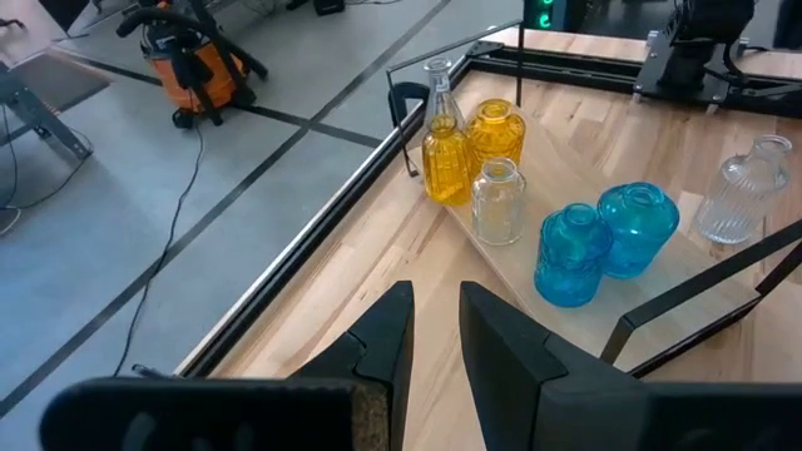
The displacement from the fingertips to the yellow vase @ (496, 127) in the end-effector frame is 9.8 centimeters right, 0.5 centimeters up and 39.5 centimeters forward.
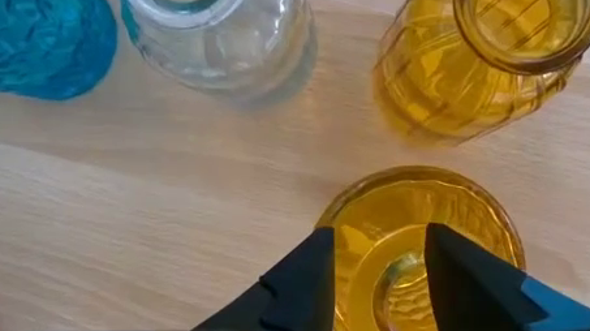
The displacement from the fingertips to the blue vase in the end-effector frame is 12.7 centimeters left, 5.2 centimeters up and 6.2 centimeters forward.
